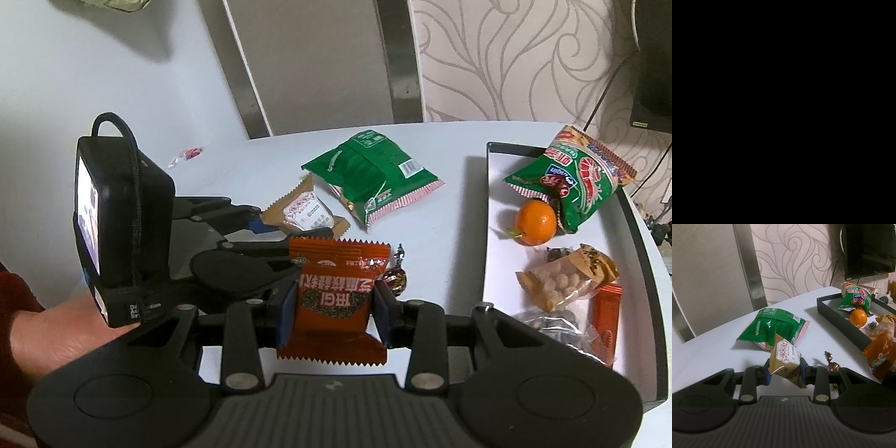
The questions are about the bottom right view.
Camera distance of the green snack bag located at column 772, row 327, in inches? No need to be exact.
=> 9in
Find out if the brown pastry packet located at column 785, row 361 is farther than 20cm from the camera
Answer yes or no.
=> no
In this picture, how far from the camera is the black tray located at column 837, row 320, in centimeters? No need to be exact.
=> 27cm
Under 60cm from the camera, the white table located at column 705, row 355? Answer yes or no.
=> yes
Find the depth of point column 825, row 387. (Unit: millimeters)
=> 71mm
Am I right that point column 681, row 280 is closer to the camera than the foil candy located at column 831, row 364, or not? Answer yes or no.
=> no
